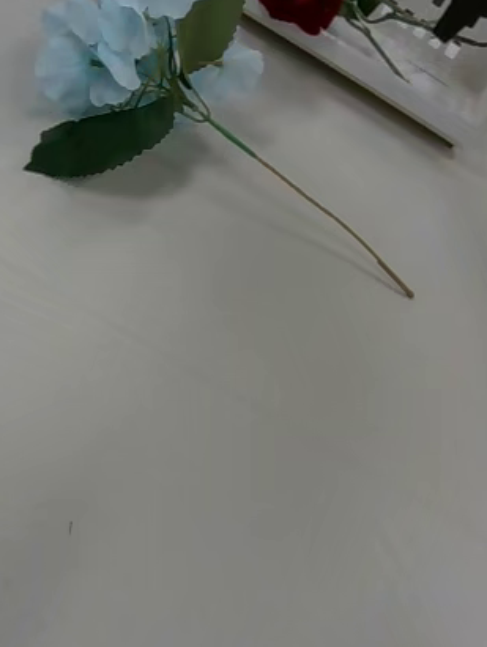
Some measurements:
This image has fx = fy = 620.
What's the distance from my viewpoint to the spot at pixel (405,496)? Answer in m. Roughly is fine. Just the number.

0.34

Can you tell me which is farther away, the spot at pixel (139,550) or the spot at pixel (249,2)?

spot at pixel (249,2)

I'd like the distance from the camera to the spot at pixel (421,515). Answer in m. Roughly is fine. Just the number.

0.34

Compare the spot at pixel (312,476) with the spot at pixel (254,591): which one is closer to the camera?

spot at pixel (254,591)

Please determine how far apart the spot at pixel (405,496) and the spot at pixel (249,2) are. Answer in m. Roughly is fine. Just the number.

0.55

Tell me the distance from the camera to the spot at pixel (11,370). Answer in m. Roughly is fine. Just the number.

0.30

